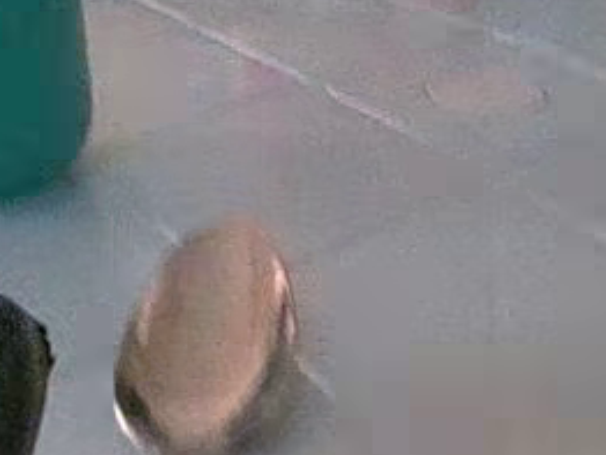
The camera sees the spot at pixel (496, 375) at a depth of 20.8 centimetres.
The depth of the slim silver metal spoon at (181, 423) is 18.6 centimetres.
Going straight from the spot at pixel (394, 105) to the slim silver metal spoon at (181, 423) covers 20.2 centimetres.
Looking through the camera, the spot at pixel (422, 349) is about 21.6 centimetres away.
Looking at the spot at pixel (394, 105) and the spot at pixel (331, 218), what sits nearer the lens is the spot at pixel (331, 218).
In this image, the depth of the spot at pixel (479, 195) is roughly 29.0 centimetres.
